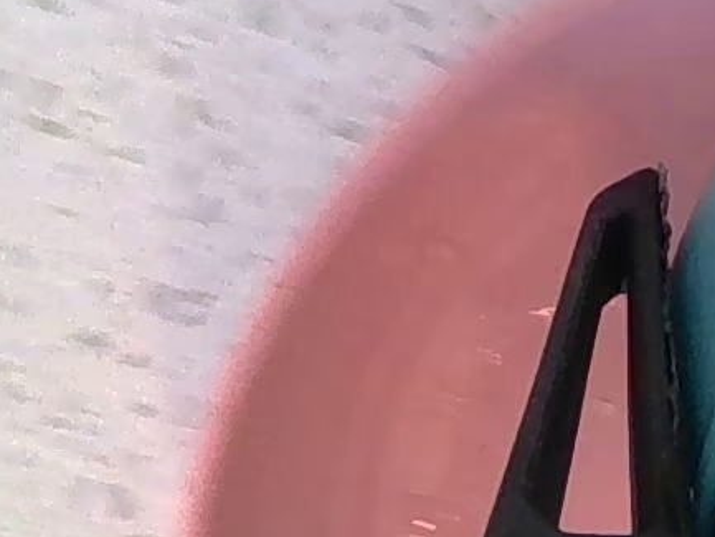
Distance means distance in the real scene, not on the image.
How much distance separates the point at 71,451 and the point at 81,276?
2.7cm

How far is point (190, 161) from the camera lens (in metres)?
0.15

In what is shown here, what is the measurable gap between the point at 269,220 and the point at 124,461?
42mm

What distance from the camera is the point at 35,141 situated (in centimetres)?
15.2

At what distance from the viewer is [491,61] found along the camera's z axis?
142mm

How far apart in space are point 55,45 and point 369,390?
6.3 centimetres

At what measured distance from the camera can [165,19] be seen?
146 mm

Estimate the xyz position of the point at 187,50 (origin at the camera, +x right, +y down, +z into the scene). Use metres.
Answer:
(-0.022, -0.029, 0.147)

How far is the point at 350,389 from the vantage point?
0.16 meters

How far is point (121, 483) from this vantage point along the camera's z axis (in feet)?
0.54

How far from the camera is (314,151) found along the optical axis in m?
0.15

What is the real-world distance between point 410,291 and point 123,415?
0.148 feet

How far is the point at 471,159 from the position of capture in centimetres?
14.7

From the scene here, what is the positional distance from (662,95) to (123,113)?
0.07m

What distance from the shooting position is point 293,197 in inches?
5.95

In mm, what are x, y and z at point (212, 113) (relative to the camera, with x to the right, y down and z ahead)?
(-19, -21, 149)

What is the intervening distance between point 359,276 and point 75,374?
0.04m

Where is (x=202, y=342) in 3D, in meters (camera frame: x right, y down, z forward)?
(-0.021, 0.011, 0.158)
